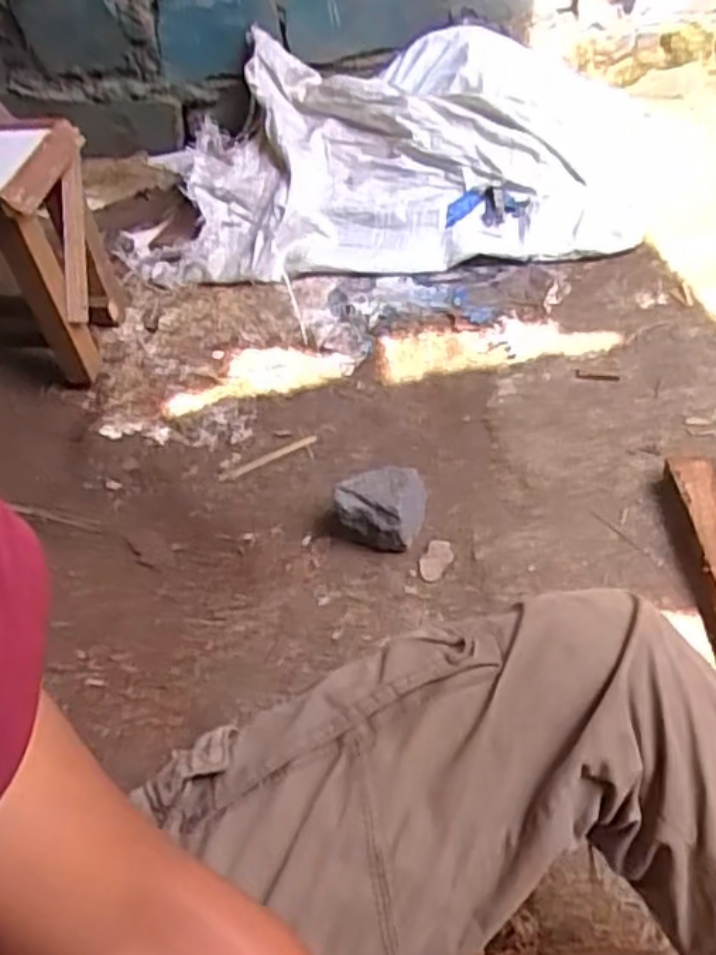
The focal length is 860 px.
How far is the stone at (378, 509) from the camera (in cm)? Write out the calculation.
Edge pixels: (331, 509), (426, 509)
True span ≈ 11.2 cm
Span in pixels = 426 − 331 = 95 px
Distance from the camera = focal length × true span / span in pixels = 860 × 11.2 / 95 = 101.4 cm
